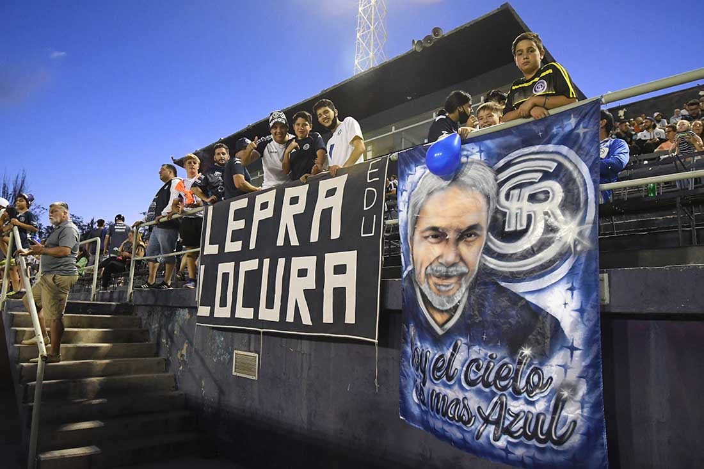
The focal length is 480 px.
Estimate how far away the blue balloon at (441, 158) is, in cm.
351.6
